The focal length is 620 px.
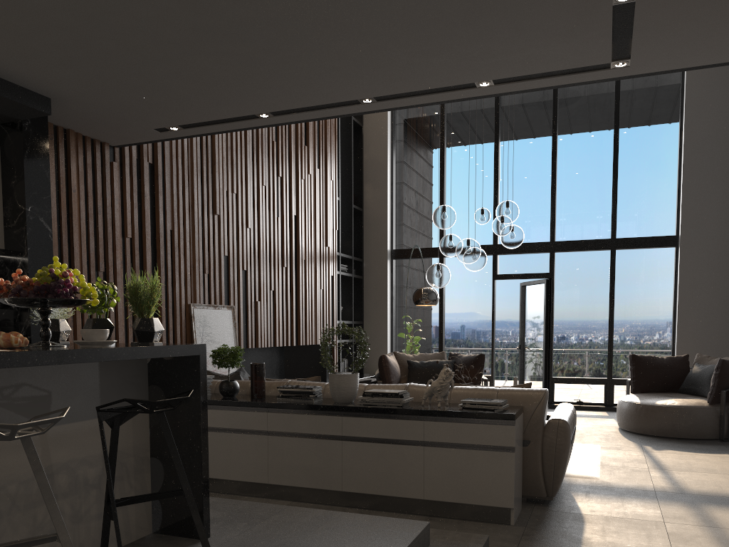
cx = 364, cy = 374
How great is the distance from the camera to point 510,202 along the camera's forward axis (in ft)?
19.4

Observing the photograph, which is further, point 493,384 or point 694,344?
point 493,384

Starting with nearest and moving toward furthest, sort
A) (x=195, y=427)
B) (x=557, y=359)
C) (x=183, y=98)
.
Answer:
(x=195, y=427) → (x=183, y=98) → (x=557, y=359)

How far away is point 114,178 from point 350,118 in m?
5.72

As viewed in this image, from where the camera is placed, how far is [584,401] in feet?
31.1

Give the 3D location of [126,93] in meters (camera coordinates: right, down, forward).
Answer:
(-1.45, -1.71, 3.79)

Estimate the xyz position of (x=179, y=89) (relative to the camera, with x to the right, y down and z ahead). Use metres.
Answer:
(-1.10, -1.70, 3.72)

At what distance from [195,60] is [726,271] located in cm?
776

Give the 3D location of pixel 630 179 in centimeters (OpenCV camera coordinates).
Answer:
(386, -283, 905)

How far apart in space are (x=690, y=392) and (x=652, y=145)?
3.78 meters

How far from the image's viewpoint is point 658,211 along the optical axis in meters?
8.94

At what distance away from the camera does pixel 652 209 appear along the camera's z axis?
8963 millimetres

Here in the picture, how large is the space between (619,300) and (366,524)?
24.2 feet

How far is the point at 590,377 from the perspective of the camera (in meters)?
9.43

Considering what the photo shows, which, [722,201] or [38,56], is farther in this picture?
[722,201]

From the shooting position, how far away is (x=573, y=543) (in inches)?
139

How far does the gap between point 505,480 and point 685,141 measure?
7.00m

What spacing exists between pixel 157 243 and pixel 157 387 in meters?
2.84

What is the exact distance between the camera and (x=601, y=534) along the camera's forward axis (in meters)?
3.69

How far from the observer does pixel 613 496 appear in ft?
14.8

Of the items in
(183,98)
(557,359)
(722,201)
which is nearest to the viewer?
(183,98)

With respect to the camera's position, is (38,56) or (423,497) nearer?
(38,56)

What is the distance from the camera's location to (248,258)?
6.73 m
